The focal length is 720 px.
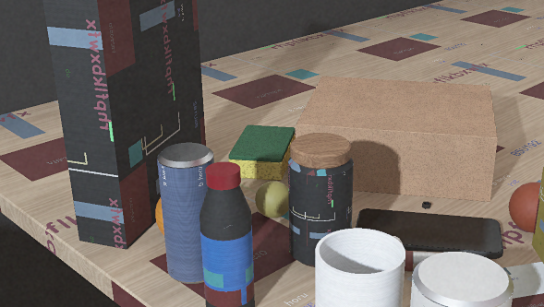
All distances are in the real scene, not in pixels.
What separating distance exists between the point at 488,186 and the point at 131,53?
44.1cm

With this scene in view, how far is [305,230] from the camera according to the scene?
28.32 inches

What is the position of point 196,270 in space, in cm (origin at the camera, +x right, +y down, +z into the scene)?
(-7.4, 11.5, 70.8)

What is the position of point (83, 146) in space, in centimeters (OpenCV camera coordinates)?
(-19.2, -0.8, 74.5)

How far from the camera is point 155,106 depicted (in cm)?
79.8

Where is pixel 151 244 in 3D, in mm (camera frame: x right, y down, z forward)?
(-131, 100, 790)

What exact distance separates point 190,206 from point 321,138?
0.487 feet

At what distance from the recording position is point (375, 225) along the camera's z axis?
2.621 ft

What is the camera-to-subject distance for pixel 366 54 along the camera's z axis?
1440 millimetres

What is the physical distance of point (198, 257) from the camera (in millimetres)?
703

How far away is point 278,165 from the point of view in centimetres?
91.5

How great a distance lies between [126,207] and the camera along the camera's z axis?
2.523 ft

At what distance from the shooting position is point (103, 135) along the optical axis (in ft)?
2.40

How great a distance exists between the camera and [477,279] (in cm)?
52.0
